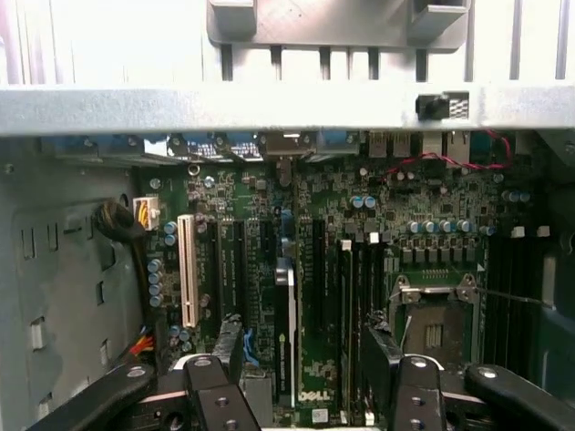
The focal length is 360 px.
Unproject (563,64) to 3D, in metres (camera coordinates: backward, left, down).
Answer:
(-0.303, -0.234, -0.128)

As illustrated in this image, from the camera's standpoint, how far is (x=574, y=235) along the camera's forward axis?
0.265 meters

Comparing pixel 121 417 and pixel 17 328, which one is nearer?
pixel 121 417

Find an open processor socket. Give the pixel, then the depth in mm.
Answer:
(434, 324), 294 mm

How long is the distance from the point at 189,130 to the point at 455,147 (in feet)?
0.649

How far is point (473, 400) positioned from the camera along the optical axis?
0.088 meters

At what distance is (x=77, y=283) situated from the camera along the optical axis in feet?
0.650

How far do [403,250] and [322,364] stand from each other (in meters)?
0.116

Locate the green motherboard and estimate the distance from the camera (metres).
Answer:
[360, 225], 0.285 metres

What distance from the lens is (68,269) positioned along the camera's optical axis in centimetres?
19.1

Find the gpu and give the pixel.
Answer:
[285,335]

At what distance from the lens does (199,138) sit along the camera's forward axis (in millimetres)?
159

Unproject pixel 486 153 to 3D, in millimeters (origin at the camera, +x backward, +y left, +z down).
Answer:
(-282, -157, -49)

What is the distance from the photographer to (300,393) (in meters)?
0.297

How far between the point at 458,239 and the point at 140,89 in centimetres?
25.8

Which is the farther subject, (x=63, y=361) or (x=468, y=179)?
(x=468, y=179)

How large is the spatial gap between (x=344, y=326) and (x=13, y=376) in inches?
8.46

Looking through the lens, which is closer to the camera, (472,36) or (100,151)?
(100,151)

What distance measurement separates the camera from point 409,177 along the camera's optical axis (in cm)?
27.1

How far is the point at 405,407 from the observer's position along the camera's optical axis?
7.9 cm
